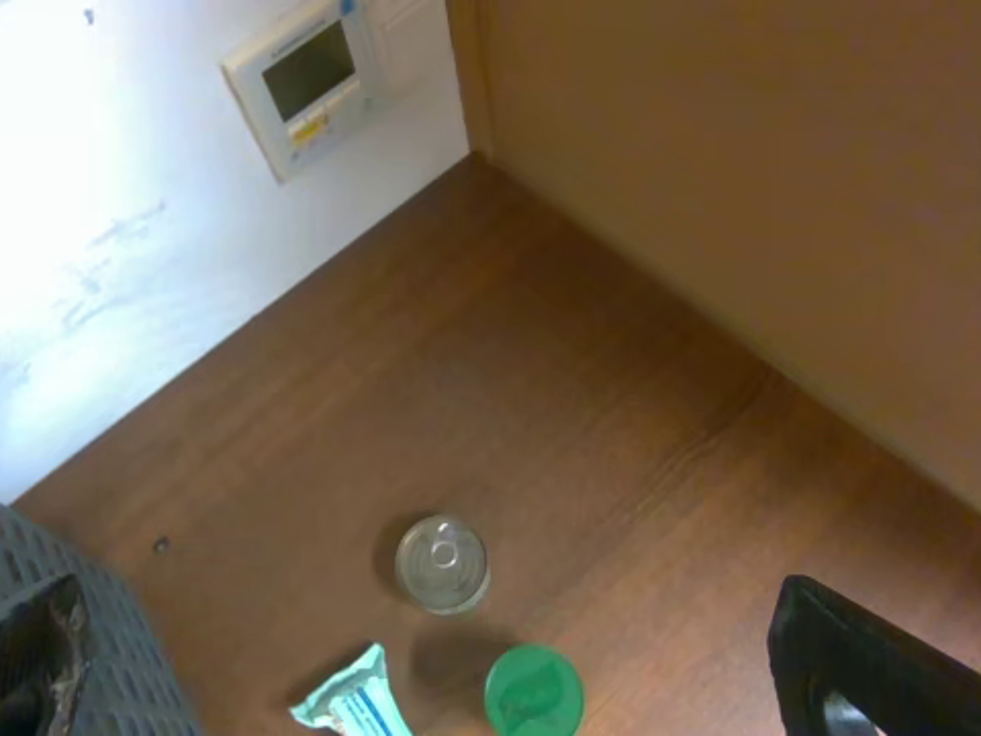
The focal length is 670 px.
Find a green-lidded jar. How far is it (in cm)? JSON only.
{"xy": [534, 683], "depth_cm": 43.6}
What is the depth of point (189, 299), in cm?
63.5
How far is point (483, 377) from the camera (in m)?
0.64
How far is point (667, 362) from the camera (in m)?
0.62
